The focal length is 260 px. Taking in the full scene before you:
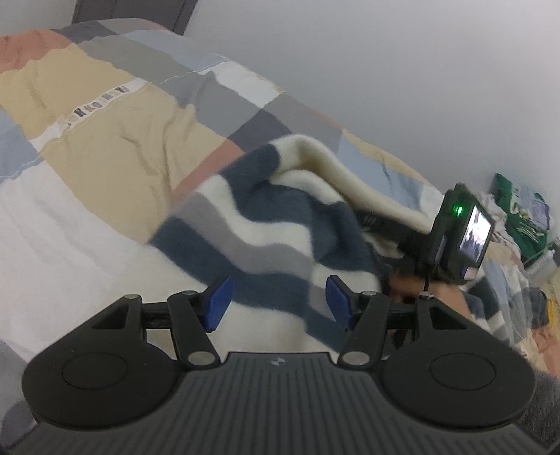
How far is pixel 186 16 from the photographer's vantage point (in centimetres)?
90.9

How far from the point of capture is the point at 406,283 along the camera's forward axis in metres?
0.219

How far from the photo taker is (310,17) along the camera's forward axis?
83.9 cm

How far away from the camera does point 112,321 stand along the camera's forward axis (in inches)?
3.06

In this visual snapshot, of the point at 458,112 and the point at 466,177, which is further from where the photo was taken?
the point at 466,177

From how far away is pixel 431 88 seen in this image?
886mm

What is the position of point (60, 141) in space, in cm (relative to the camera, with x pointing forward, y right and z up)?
(21.7, -25.6, 9.4)

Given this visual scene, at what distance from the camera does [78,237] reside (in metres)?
0.180

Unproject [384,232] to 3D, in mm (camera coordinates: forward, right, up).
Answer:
(264, 113, -11)

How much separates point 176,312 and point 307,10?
3.863 ft

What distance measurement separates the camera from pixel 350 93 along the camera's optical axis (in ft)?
3.337

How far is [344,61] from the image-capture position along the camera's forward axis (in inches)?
36.69

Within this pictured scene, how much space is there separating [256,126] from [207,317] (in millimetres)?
408

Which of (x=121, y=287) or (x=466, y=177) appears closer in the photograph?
(x=121, y=287)

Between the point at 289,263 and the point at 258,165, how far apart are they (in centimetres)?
11.0

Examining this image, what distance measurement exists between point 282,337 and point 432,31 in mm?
1204

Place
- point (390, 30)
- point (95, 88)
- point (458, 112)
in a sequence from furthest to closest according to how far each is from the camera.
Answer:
1. point (458, 112)
2. point (390, 30)
3. point (95, 88)

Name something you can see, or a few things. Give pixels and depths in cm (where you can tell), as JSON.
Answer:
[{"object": "patchwork bedcover", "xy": [98, 102], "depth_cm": 28.3}, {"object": "green bag", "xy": [518, 210]}]
